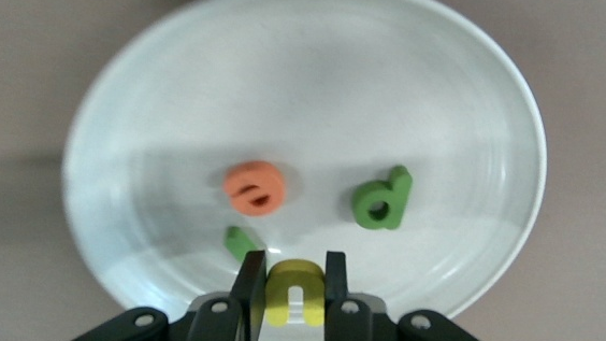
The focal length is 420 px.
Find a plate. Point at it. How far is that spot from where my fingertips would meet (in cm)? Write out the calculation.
Where the fingertips would meet: pixel (297, 277), depth ~ 16.4 cm
Plate: pixel (335, 80), depth ~ 17.0 cm
Ahead = object depth - fingertip depth = 17.0 - 16.4 = 0.6 cm
Right of the fingertips ~ 1.5 cm
Down from the fingertips ~ -7.8 cm
Total distance = sqrt(ahead**2 + right**2 + down**2) = sqrt(0.6**2 + 1.5**2 + (-7.8)**2) = 8.0 cm
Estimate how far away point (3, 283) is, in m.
0.213
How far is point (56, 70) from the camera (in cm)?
16.4
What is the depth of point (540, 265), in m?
0.239
